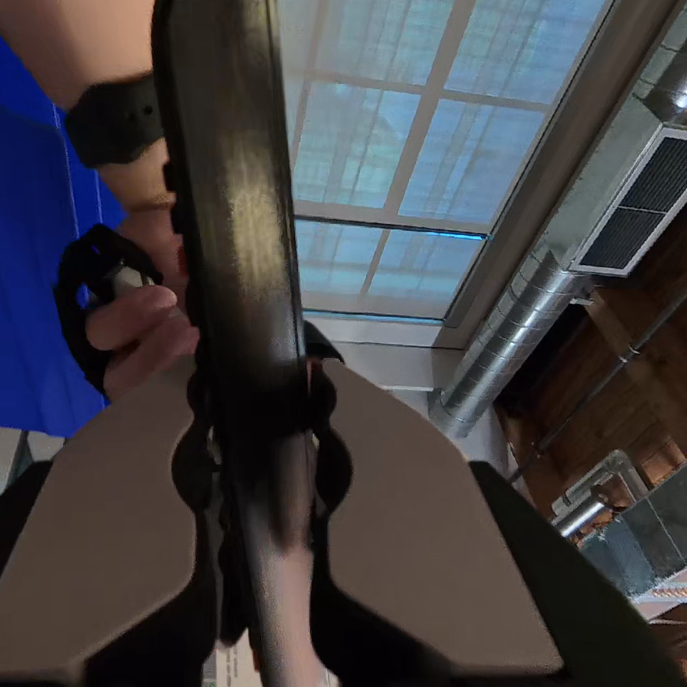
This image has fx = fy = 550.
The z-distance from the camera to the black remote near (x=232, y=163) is 3.8 in.
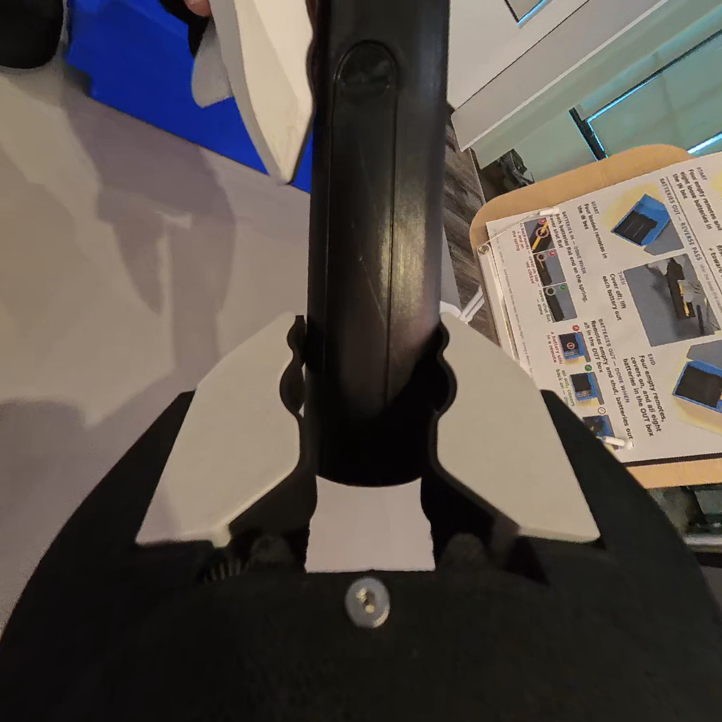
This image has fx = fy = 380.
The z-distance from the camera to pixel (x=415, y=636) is 1.9 in.
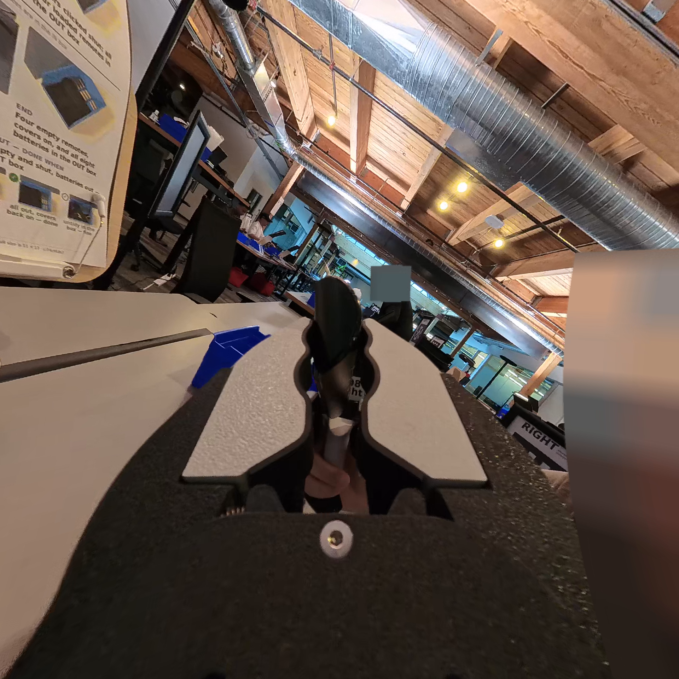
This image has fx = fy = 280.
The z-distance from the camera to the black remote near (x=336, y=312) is 4.6 in.
